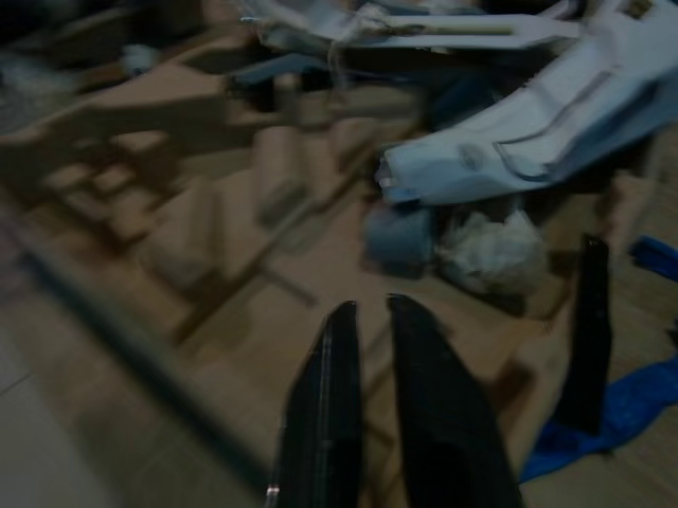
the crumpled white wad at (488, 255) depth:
19.3 centimetres
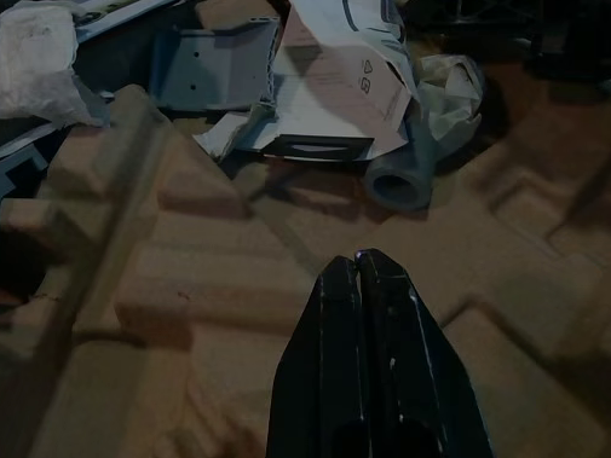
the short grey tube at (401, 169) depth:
20.4 centimetres
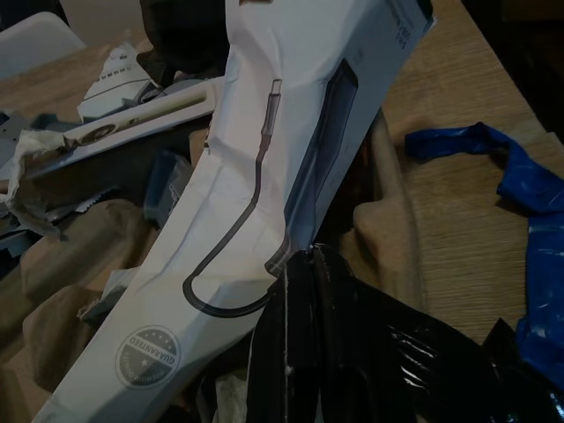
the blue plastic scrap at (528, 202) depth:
15.3 centimetres
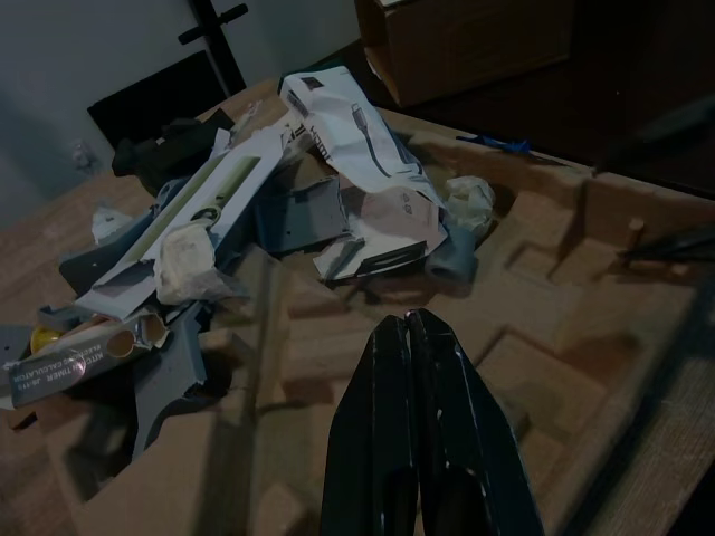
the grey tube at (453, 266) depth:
27.9 centimetres
